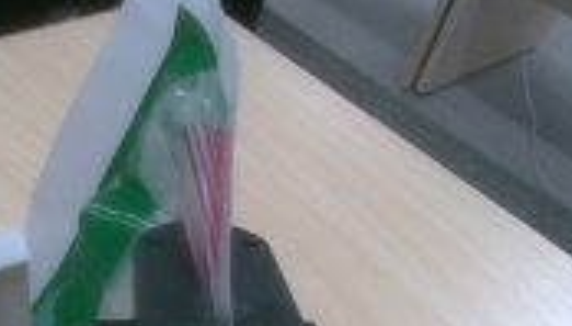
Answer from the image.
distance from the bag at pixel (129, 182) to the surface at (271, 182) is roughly 35.4 cm
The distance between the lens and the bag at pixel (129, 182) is 12.4 cm.
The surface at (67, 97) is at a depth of 49.3 cm.
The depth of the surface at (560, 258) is 49.5 cm.
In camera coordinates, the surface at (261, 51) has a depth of 60.6 cm.
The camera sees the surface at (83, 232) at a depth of 13.0 cm.
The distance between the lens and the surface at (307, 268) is 42.5 cm.
